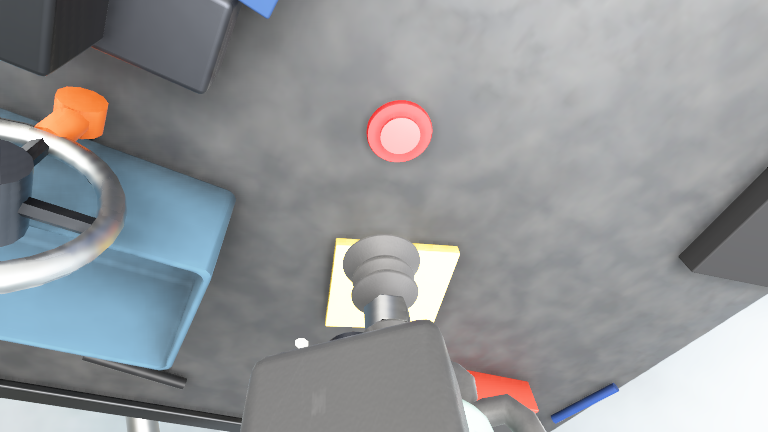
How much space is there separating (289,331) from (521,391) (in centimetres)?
38.2

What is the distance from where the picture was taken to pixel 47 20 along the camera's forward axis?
19.8 cm

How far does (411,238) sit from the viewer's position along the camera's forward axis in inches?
18.40

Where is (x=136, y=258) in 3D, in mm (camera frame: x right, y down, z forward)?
(-263, 45, 444)

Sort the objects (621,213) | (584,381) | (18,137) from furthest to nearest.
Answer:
(584,381) > (621,213) > (18,137)

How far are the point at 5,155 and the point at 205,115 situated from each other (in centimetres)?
15.2

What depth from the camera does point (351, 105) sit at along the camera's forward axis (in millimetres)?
364

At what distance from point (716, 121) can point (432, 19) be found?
303mm

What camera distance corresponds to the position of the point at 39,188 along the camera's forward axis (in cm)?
30.1

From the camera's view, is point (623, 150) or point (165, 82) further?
point (623, 150)

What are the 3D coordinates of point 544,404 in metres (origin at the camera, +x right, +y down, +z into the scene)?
(0.286, 0.336, 0.745)

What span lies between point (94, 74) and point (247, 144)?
12.4cm

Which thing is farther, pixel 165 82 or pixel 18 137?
pixel 165 82

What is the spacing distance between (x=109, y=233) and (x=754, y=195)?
0.601m

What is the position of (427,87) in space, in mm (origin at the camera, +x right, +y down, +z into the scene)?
(37, -110, 359)

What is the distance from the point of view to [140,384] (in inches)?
23.56

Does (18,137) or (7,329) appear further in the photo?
(7,329)

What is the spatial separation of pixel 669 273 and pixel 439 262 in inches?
12.52

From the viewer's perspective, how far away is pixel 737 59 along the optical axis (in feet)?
1.208

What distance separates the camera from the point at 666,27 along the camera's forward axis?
1.132 ft

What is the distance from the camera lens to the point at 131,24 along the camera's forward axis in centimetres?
26.5

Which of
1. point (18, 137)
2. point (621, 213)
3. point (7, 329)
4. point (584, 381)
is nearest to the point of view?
point (18, 137)

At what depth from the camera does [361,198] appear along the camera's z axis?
1.401ft
